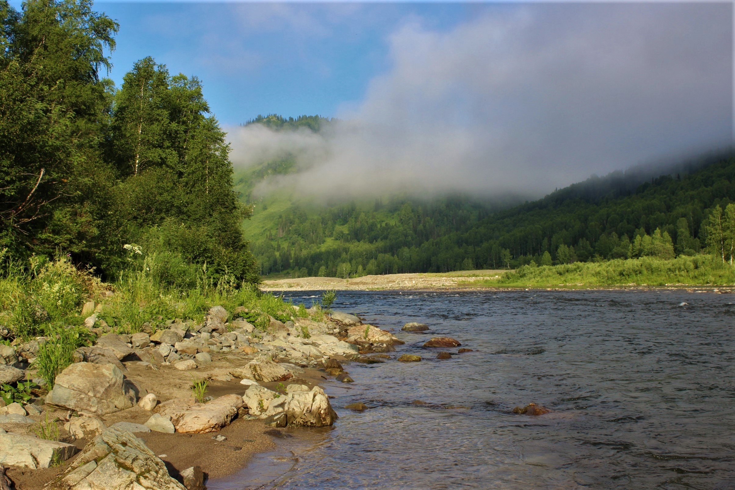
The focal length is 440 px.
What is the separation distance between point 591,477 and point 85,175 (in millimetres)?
21481

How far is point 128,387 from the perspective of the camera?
9.19 meters

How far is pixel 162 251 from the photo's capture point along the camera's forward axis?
77.7 feet

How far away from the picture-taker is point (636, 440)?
30.1 ft

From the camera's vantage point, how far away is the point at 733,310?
3509 cm

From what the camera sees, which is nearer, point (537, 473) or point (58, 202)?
point (537, 473)

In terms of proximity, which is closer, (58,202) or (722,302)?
(58,202)

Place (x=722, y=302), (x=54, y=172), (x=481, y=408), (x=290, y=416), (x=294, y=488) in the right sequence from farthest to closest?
(x=722, y=302) > (x=54, y=172) > (x=481, y=408) > (x=290, y=416) > (x=294, y=488)

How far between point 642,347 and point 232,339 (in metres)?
18.3

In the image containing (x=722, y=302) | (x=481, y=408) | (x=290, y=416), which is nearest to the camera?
(x=290, y=416)

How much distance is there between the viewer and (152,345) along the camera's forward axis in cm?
1327

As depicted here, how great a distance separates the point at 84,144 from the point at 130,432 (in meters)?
24.9

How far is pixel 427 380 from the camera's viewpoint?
48.4 ft

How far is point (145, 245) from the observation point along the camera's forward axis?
79.6 feet

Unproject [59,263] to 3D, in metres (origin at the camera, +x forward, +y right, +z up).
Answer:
(14.36, -10.11, -0.60)

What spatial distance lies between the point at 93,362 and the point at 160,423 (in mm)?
2974

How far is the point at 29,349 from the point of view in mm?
9352

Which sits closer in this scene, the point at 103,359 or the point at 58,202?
the point at 103,359

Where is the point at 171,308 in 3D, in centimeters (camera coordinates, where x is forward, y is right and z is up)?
(1669, -747, -242)

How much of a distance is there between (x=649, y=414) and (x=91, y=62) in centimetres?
4203

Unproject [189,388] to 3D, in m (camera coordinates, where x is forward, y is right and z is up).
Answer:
(10.77, -4.39, -3.53)

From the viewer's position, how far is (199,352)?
14289 millimetres

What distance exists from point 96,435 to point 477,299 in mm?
59968
